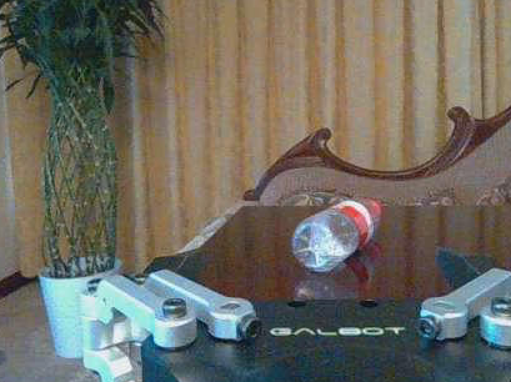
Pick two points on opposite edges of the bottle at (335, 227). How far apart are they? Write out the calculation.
True size ≈ 6.1 cm
Opposite edges: (323, 211), (353, 251)
Apparent size = √((353 - 323)² + (251 - 211)²) = 50 px
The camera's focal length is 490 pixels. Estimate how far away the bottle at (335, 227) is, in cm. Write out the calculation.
Depth = focal length × true size / apparent size = 490 × 6.1 / 50 = 59.8 cm
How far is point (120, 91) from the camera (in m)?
2.698
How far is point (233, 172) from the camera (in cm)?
270.8
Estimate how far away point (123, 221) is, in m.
2.745
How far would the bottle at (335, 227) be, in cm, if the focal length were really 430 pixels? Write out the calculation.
Depth = focal length × true size / apparent size = 430 × 6.1 / 50 = 52.5 cm
